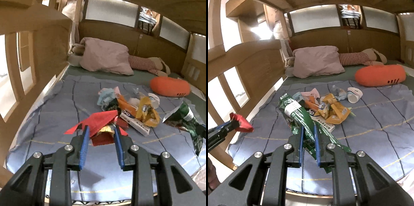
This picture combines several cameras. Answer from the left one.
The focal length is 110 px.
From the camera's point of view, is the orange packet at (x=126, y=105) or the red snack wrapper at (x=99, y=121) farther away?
orange packet
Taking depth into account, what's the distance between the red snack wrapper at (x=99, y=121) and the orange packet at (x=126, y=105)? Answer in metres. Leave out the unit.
0.325
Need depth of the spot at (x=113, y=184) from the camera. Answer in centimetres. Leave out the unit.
22.0
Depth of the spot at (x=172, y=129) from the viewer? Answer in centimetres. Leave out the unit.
42.0
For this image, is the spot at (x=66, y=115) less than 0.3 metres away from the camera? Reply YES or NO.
NO.
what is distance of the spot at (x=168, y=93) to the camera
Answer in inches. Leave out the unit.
25.6
